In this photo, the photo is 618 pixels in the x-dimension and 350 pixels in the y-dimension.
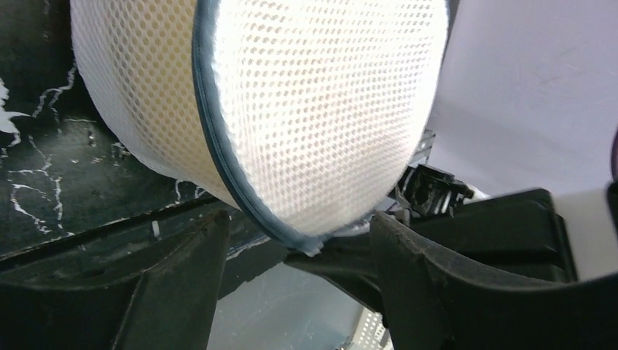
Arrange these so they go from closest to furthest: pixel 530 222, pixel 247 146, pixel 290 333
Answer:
pixel 247 146
pixel 530 222
pixel 290 333

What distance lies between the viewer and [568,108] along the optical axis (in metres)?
0.575

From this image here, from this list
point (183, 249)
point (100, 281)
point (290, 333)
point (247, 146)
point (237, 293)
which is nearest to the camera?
point (100, 281)

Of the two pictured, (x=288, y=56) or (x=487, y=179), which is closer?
(x=288, y=56)

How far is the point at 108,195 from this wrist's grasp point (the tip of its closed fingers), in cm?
14.0

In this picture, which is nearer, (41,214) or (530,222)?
(530,222)

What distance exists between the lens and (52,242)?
0.192 meters

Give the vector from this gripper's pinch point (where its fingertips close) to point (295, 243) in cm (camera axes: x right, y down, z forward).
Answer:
(-0.1, 1.2, -0.4)

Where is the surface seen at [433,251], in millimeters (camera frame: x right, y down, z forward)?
(38, 22, 92)

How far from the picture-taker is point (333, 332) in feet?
2.250

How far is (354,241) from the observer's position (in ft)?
0.528

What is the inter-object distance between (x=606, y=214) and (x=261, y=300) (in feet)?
1.168

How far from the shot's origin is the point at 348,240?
0.531 feet

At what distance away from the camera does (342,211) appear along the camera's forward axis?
0.172 meters

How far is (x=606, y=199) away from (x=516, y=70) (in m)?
0.591

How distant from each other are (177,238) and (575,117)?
72.9cm

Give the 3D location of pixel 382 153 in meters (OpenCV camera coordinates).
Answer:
(0.048, -0.015, 0.189)

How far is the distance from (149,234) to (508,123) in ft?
2.262

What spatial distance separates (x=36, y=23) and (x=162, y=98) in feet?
0.294

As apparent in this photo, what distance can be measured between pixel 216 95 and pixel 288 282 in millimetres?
385

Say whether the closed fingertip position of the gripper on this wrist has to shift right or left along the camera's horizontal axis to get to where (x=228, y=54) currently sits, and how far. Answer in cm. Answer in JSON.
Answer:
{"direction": "left", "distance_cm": 2.3}

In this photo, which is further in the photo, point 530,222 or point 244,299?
point 244,299

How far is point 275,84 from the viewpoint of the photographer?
0.403 ft

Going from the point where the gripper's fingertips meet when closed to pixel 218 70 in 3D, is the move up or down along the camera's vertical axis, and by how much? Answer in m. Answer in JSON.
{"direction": "up", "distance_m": 0.053}

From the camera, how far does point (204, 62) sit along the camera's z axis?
0.101 meters

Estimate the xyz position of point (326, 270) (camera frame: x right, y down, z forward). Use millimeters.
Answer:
(11, 47, 159)

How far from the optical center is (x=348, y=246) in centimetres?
15.9
